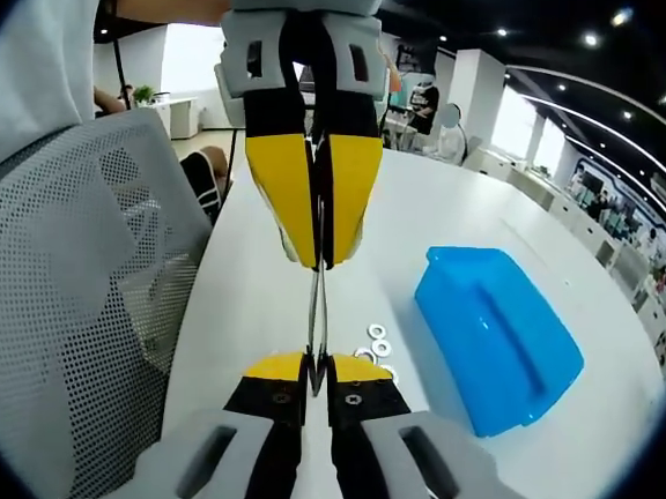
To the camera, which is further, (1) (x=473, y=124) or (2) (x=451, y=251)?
(1) (x=473, y=124)

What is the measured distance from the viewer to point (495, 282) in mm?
232

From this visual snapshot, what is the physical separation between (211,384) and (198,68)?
487.1 cm

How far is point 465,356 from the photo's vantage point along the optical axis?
146 mm

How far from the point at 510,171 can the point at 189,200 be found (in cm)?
331.9

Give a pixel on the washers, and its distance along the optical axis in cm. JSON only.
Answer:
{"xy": [377, 342], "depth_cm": 17.5}

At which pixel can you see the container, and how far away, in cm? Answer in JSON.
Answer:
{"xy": [496, 333], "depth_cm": 19.6}

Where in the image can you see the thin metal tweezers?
[316,297]

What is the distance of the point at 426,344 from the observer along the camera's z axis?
0.18 meters

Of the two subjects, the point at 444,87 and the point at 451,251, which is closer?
the point at 451,251

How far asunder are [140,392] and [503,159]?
3.69m

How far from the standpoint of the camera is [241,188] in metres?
0.34

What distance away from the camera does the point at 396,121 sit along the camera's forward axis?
210.9 centimetres

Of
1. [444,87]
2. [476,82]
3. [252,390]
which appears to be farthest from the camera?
[444,87]

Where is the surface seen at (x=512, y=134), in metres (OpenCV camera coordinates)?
(3.810, -2.360, 3.662)

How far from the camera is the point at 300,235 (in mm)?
80

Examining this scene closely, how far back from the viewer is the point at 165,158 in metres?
0.19

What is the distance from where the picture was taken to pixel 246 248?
0.775 ft

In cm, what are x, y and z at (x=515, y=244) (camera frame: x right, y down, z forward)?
(35.7, -0.8, 38.1)
